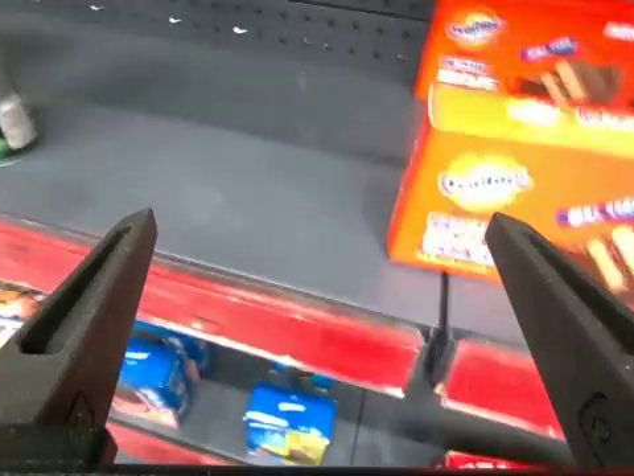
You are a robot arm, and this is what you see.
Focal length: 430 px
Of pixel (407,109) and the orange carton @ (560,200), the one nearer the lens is the orange carton @ (560,200).
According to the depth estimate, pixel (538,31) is 14 in from the camera.
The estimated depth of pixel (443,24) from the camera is 15 in.
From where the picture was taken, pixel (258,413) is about 19 in away.
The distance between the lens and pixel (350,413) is 25 in.
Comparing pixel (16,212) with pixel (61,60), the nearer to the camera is pixel (16,212).
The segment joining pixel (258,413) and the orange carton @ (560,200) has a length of 16 in.
